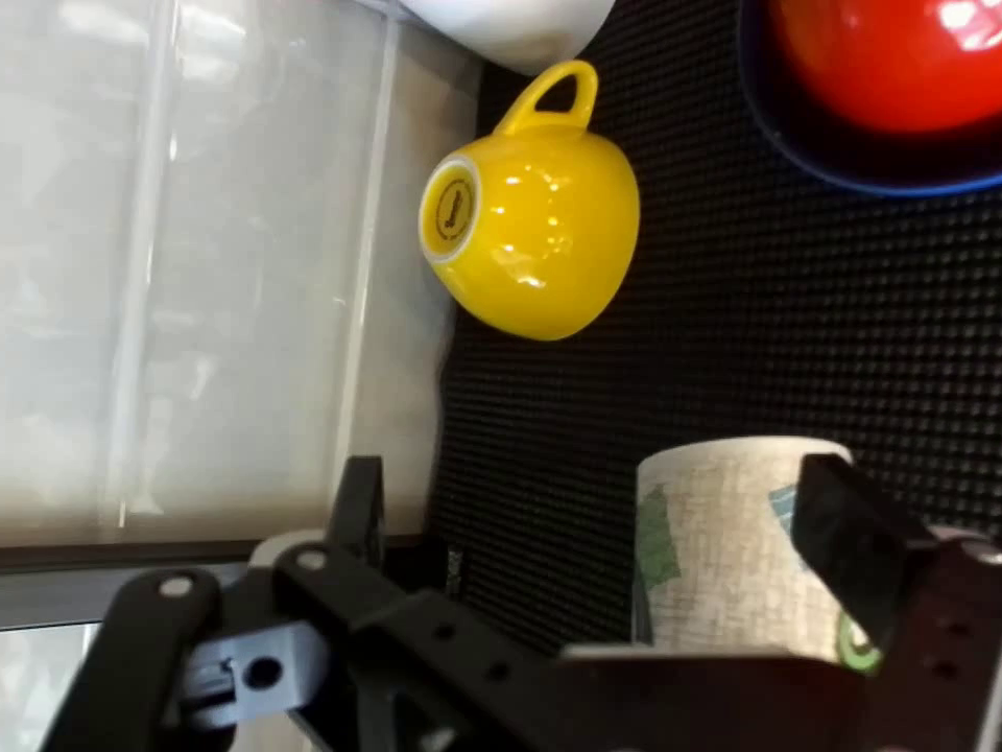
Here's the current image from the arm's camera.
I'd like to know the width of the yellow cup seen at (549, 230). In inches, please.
3.5 in.
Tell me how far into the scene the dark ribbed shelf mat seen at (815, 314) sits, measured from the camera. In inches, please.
9.5 in.
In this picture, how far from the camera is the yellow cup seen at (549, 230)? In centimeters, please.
29.5 cm.
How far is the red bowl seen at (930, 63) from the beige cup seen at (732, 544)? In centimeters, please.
12.5 cm.
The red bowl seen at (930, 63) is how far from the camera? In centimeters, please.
18.2 cm.
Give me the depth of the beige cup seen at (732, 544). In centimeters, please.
19.4 cm.
